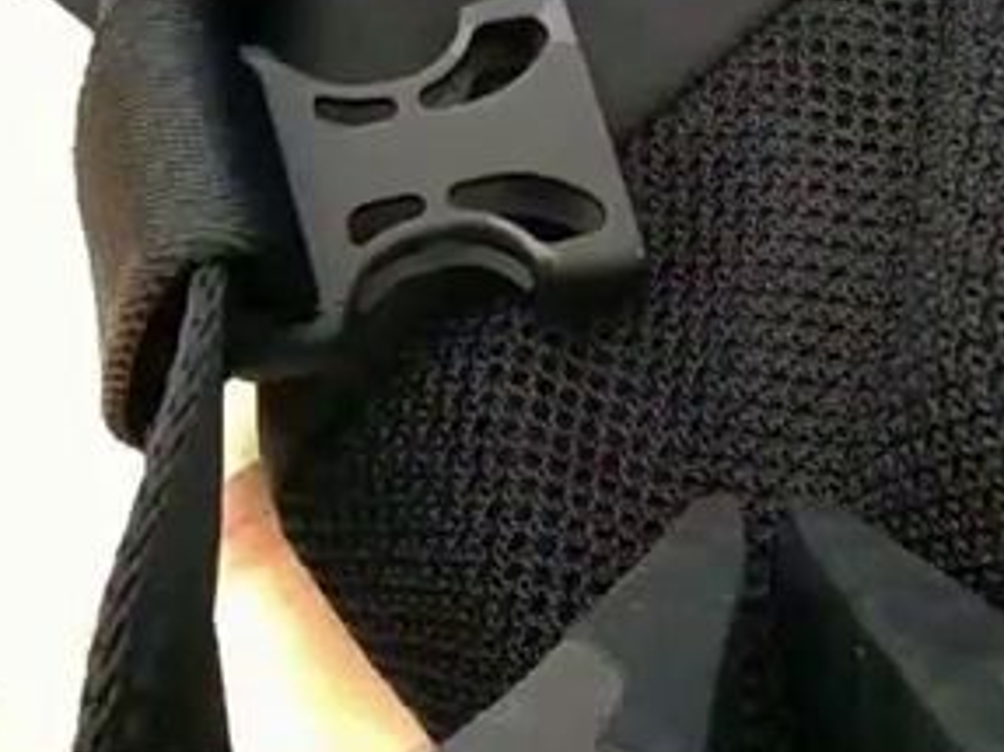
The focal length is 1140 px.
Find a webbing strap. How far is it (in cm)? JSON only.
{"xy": [162, 327], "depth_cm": 9.4}
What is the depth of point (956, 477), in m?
0.101
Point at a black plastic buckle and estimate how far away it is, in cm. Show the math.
Pixel: (435, 169)
Endpoints: (293, 192), (604, 126)
Apparent size = √((604 − 293)² + (192 − 126)²) = 318 px
Real size ≈ 3.1 cm
Distance = focal length × real size / apparent size = 1140 × 3.1 / 318 = 11.1 cm
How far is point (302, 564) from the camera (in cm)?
12.2
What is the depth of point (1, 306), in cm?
16.0
